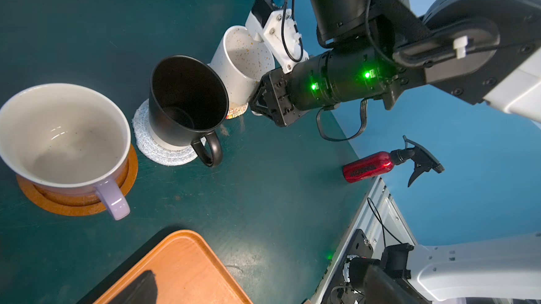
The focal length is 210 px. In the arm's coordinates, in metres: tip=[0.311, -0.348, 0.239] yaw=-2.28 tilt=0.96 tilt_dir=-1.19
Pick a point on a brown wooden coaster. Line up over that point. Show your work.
Brown wooden coaster: at (48, 200)
Spot straight below the gripper: (163, 253)
Offset right in the image ≈ -0.120 m
Offset up in the image ≈ 0.052 m
Image right, in the arm's axes = (cos(yaw), sin(yaw)) = (cos(-2.28), sin(-2.28)) = (-0.651, -0.759)
Image up, in the arm's axes = (-sin(yaw), cos(yaw)) = (0.759, -0.651)
Move = offset right * image right + offset up * image up = -0.120 * (-0.651, -0.759) + 0.052 * (0.759, -0.651) = (0.118, 0.057) m
New position = tip + move = (0.311, -0.348) + (0.118, 0.057) = (0.429, -0.291) m
Distance to move = sqrt(0.118^2 + 0.057^2) = 0.131 m
Lined up before the move (within 0.02 m)? 0.131 >= 0.02, so no
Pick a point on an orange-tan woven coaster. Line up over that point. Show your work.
Orange-tan woven coaster: at (237, 111)
Spot straight below the gripper: (163, 253)
Offset right in the image ≈ 0.094 m
Offset up in the image ≈ 0.220 m
Image right, in the arm's axes = (cos(yaw), sin(yaw)) = (cos(-2.28), sin(-2.28)) = (-0.651, -0.759)
Image up, in the arm's axes = (-sin(yaw), cos(yaw)) = (0.759, -0.651)
Move = offset right * image right + offset up * image up = 0.094 * (-0.651, -0.759) + 0.220 * (0.759, -0.651) = (0.106, -0.215) m
New position = tip + move = (0.311, -0.348) + (0.106, -0.215) = (0.417, -0.563) m
Distance to move = sqrt(0.106^2 + (-0.215)^2) = 0.240 m
Lined up before the move (within 0.02 m)? 0.240 >= 0.02, so no
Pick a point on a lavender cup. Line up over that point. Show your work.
Lavender cup: at (61, 136)
Spot straight below the gripper: (163, 253)
Offset right in the image ≈ -0.123 m
Offset up in the image ≈ 0.114 m
Image right, in the arm's axes = (cos(yaw), sin(yaw)) = (cos(-2.28), sin(-2.28)) = (-0.651, -0.759)
Image up, in the arm's axes = (-sin(yaw), cos(yaw)) = (0.759, -0.651)
Move = offset right * image right + offset up * image up = -0.123 * (-0.651, -0.759) + 0.114 * (0.759, -0.651) = (0.167, 0.019) m
New position = tip + move = (0.311, -0.348) + (0.167, 0.019) = (0.478, -0.329) m
Distance to move = sqrt(0.167^2 + 0.019^2) = 0.168 m
Lined up before the move (within 0.02 m)? 0.168 >= 0.02, so no
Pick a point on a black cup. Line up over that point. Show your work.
Black cup: at (189, 101)
Spot straight below the gripper: (163, 253)
Offset right in the image ≈ -0.001 m
Offset up in the image ≈ 0.187 m
Image right, in the arm's axes = (cos(yaw), sin(yaw)) = (cos(-2.28), sin(-2.28)) = (-0.651, -0.759)
Image up, in the arm's axes = (-sin(yaw), cos(yaw)) = (0.759, -0.651)
Move = offset right * image right + offset up * image up = -0.001 * (-0.651, -0.759) + 0.187 * (0.759, -0.651) = (0.143, -0.121) m
New position = tip + move = (0.311, -0.348) + (0.143, -0.121) = (0.454, -0.469) m
Distance to move = sqrt(0.143^2 + (-0.121)^2) = 0.187 m
Lined up before the move (within 0.02 m)? 0.187 >= 0.02, so no
